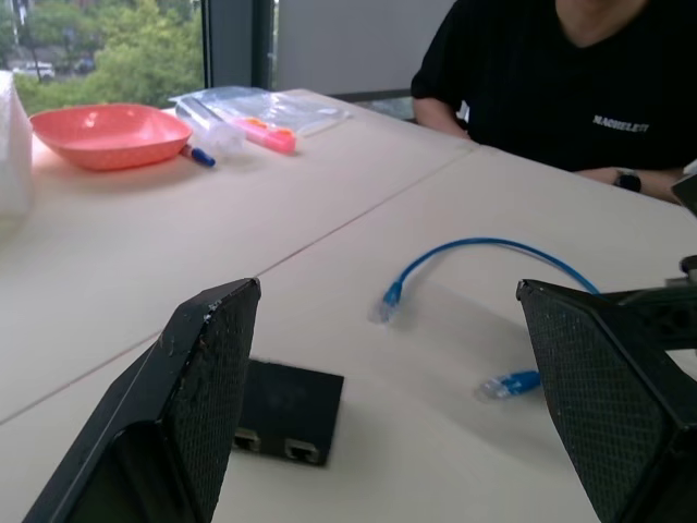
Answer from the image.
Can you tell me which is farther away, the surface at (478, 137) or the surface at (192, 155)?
surface at (478, 137)

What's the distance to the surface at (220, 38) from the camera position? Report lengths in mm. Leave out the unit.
770

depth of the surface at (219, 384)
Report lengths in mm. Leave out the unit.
73

